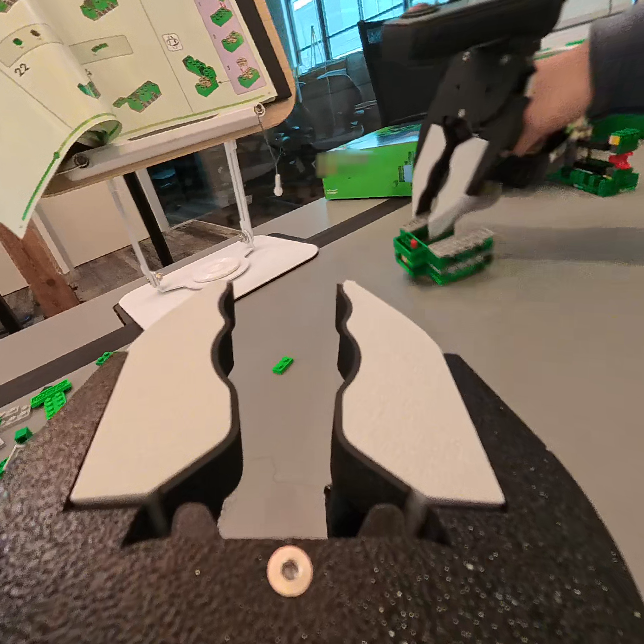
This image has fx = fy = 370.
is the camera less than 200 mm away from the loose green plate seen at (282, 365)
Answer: Nope
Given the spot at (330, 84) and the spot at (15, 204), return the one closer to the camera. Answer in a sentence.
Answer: The spot at (15, 204) is the nearer one.
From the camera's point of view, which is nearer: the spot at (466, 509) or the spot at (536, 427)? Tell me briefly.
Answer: Should be the spot at (466, 509).
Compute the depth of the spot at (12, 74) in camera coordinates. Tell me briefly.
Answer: Close to 246 mm.
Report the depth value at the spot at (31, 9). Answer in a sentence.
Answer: The spot at (31, 9) sits about 260 mm away.
